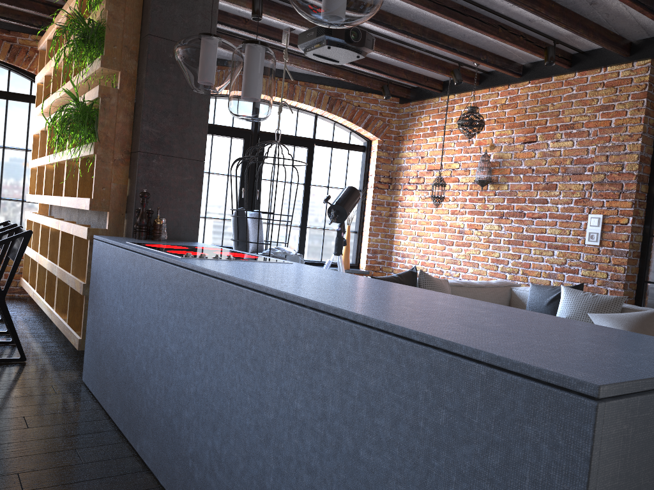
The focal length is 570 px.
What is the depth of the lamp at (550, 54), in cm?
467.6
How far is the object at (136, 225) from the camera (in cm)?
324.0
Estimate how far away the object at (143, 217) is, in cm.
317.9
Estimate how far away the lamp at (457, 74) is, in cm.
551.7
